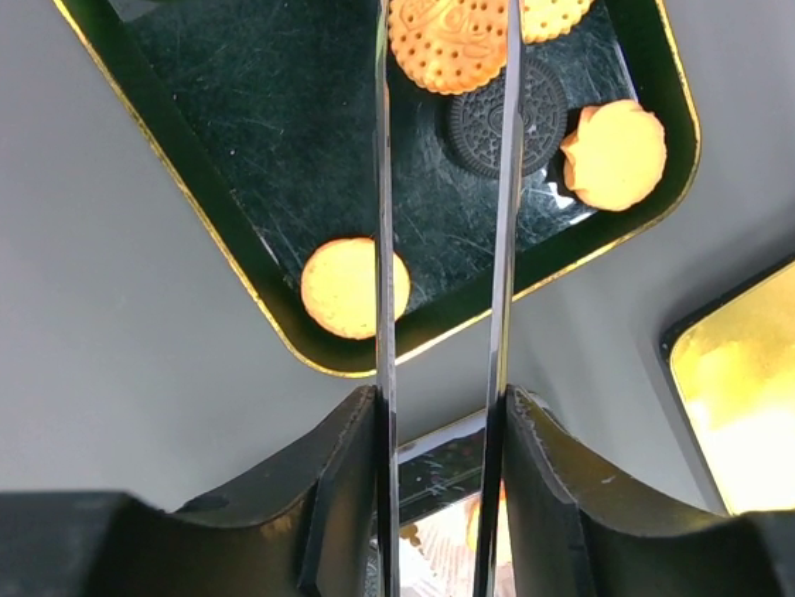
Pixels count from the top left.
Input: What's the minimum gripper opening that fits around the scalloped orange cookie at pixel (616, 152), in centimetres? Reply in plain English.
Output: Somewhere near 4.1 cm.
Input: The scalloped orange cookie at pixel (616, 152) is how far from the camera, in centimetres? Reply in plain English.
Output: Roughly 21.5 cm from the viewpoint.
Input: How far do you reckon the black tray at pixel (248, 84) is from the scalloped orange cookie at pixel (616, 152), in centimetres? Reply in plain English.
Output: Roughly 14.2 cm in a straight line.
